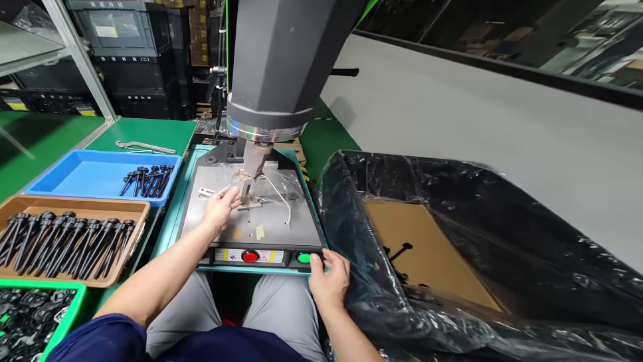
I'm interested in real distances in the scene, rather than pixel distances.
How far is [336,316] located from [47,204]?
0.783 m

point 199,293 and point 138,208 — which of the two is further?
point 199,293

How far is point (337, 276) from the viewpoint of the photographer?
0.493m

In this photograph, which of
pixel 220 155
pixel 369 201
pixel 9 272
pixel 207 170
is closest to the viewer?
pixel 9 272

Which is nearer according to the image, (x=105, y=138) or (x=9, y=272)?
(x=9, y=272)

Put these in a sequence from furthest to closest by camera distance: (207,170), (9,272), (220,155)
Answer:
1. (220,155)
2. (207,170)
3. (9,272)

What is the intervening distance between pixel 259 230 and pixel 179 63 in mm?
1888

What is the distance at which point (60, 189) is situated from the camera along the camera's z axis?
0.367m

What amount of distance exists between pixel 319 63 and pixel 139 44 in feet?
4.328

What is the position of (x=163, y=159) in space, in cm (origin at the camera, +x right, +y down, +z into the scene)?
(-50.8, -9.7, 56.7)

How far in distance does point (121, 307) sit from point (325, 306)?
0.365 metres

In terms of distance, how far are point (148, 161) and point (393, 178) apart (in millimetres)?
939

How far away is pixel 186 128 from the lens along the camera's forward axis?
906 mm

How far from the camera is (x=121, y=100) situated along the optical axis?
3.119 ft

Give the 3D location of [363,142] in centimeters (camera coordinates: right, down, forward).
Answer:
(36.8, -50.1, 239.8)

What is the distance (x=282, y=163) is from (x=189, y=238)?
1.870 feet

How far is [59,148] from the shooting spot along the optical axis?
78.4 cm

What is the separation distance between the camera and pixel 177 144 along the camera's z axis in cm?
87.6

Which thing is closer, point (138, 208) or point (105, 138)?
point (138, 208)

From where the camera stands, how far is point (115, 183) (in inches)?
18.04

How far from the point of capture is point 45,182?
332 millimetres

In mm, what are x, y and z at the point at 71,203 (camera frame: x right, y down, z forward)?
(-670, 95, 364)

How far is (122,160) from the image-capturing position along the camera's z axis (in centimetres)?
51.2
